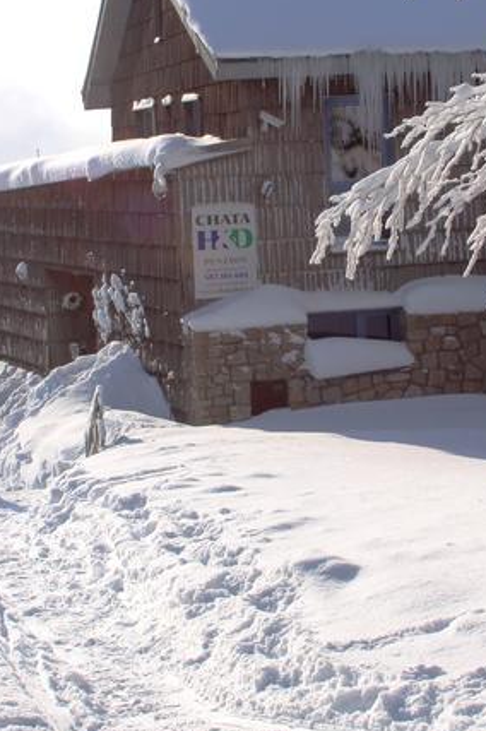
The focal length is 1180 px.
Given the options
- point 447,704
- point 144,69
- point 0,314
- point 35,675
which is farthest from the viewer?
point 0,314

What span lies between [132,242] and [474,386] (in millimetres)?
5217

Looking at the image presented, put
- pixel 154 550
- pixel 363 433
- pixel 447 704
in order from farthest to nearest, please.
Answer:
pixel 363 433
pixel 154 550
pixel 447 704

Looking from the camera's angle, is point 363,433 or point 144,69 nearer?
point 363,433

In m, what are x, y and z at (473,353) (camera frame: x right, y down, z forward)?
(3.11, -0.16, 15.86)

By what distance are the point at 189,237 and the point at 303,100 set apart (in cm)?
240

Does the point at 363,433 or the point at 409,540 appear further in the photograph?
the point at 363,433

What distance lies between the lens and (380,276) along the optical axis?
15.8m

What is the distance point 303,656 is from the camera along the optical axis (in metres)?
6.43

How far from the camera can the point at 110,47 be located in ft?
70.7

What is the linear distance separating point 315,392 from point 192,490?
206 inches

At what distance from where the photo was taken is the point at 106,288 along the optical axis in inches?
713

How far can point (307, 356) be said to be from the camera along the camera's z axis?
1506cm

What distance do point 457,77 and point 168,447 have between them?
260 inches

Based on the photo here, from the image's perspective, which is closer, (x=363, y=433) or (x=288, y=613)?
(x=288, y=613)

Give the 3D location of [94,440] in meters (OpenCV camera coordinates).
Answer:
(-1.67, 0.84, 13.36)

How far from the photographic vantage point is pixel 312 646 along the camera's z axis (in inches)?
255

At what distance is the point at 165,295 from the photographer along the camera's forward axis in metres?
15.7

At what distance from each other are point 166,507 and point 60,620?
184 centimetres

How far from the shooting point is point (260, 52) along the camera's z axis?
14641mm

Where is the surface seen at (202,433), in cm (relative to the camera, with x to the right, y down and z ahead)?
(-46, 78, 1357)

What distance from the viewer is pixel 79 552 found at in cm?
999

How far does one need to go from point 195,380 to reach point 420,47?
5.19m
